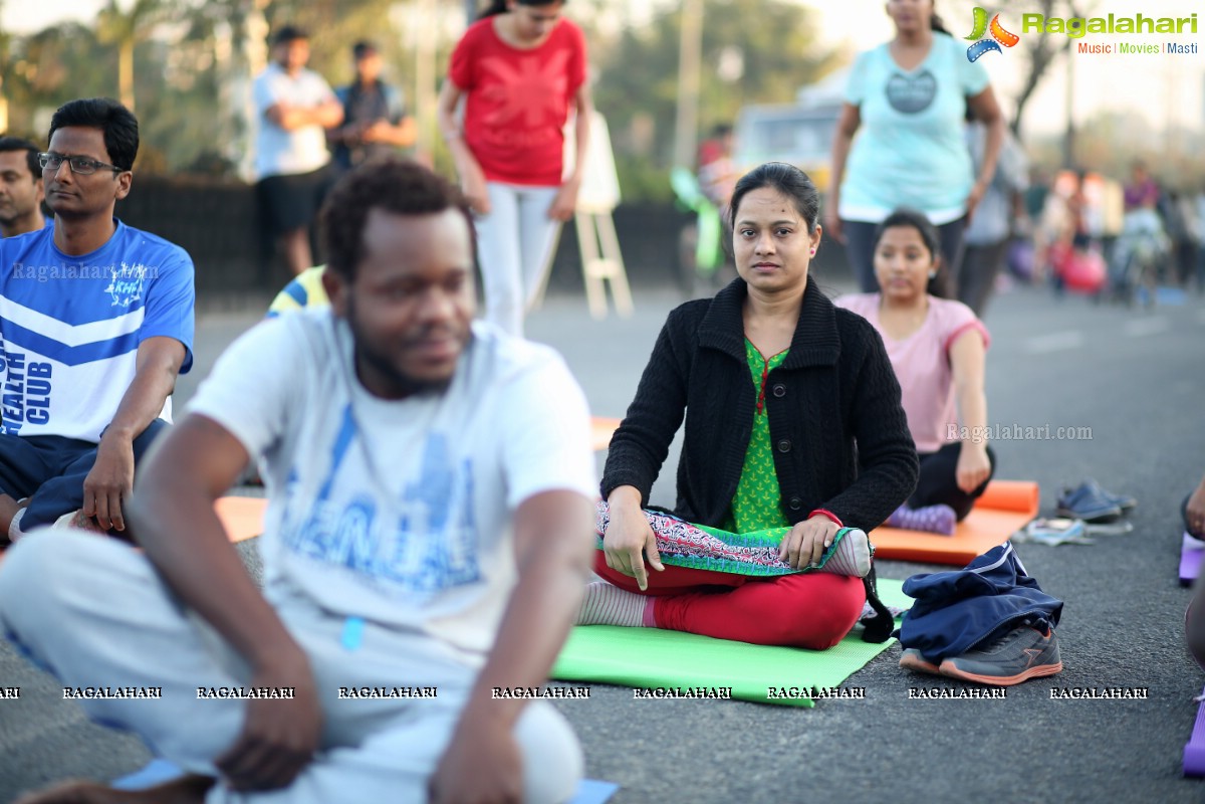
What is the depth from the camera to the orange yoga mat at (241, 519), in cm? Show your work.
Edge pixels: (215, 507), (266, 507)
True size parallel to the image plane ~ 19.6 cm
Apparent size = 266 - 215 = 51 px
Focal length ~ 1430 px
Distance = focal length * true size / apparent size = 1430 * 19.6 / 51 = 549.6 cm
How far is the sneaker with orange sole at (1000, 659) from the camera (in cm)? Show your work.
Edge pixels: (941, 673), (1058, 643)
True size parallel to the image plane ~ 31.7 cm
Apparent size = sqrt((1058 - 941)**2 + (673 - 643)**2) = 121 px
Distance = focal length * true size / apparent size = 1430 * 31.7 / 121 = 374.6 cm
